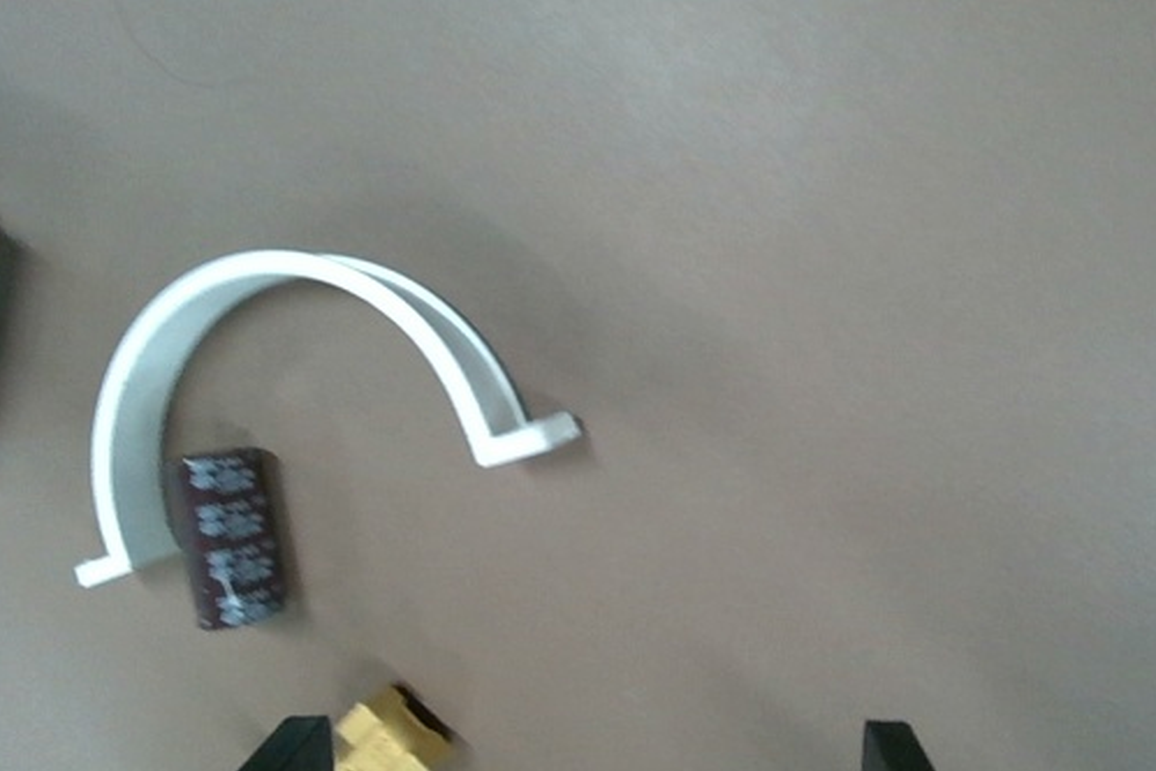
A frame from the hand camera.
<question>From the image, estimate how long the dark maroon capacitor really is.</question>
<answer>0.062 metres, roughly.</answer>
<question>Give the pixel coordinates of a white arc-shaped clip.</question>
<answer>133,420</answer>
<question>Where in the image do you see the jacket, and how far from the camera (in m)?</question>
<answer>This photo doesn't show any jacket.</answer>
